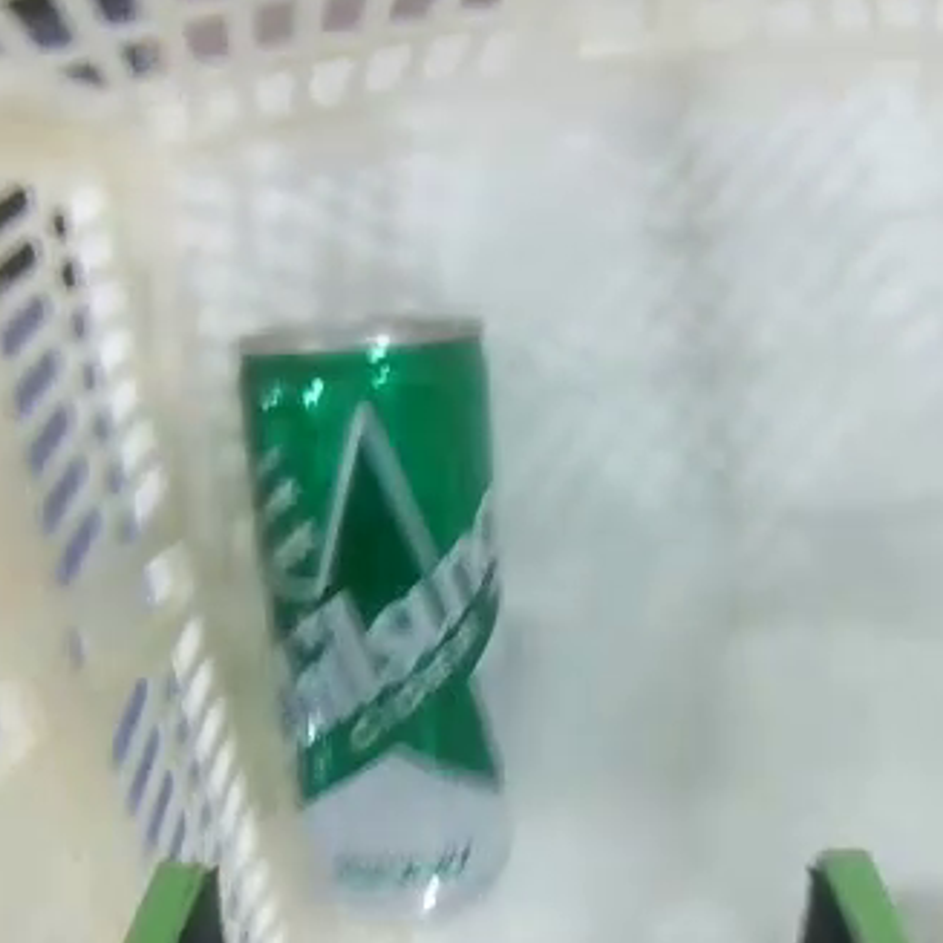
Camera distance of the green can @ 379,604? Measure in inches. Roughly 8.0 inches.
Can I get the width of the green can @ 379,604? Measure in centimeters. Approximately 4.6 centimeters.
